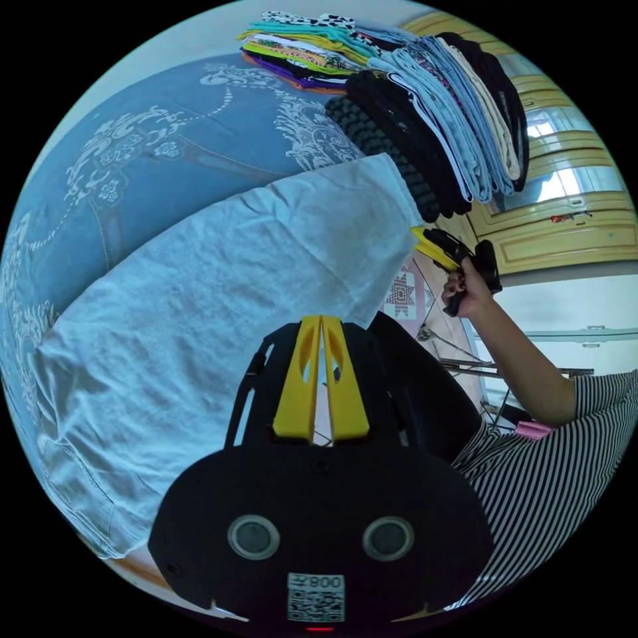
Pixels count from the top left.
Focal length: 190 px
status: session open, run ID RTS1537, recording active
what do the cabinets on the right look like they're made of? Wood, light yellowish finish
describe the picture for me A fisheye view over a gripper with yellow jaws shows a light blue cloth spread on a bed, stacks of folded clothes behind it, and a person holding a second yellow-and-black gripper.
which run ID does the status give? The run ID is RTS1537.
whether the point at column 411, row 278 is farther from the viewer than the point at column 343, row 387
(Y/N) Y
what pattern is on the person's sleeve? It has narrow black and white stripes.
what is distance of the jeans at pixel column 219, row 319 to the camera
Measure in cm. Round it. 20 centimeters
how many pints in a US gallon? There are 8 US pints in a US gallon.
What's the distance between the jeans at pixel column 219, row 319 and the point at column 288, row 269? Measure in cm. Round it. 11 centimeters
